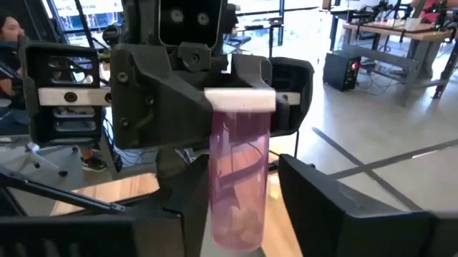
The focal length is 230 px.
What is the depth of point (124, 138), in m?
0.127
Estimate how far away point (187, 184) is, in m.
0.076
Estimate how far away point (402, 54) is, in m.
3.024
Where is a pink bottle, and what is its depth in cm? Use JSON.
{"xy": [244, 106], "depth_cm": 8.1}
